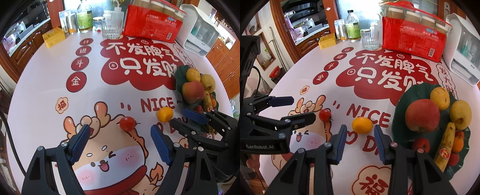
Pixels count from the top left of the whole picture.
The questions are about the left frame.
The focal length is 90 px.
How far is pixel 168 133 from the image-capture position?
172mm

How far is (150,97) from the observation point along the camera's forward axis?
20.4 centimetres

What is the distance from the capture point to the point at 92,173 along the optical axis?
12.8cm

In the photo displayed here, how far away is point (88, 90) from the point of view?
0.198m

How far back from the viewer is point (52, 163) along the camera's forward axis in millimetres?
121

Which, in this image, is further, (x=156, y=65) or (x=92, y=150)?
(x=156, y=65)

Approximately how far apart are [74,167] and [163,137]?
16.5 centimetres

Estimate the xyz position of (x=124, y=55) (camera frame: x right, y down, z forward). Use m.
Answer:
(0.016, -0.143, 0.260)

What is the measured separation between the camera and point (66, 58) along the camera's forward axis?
242 mm

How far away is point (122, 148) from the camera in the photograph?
0.155m

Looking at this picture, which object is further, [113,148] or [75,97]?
[75,97]

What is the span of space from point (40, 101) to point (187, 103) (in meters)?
0.386

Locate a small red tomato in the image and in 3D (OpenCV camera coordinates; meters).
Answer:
(127, 124), at (0.014, 0.038, 0.154)

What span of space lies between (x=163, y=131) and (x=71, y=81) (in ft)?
0.804

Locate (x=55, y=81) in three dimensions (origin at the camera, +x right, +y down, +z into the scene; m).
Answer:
(-0.172, -0.054, 0.201)

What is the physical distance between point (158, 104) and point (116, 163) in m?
0.154

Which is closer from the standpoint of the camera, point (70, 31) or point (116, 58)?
point (116, 58)

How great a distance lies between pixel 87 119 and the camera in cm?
17.1
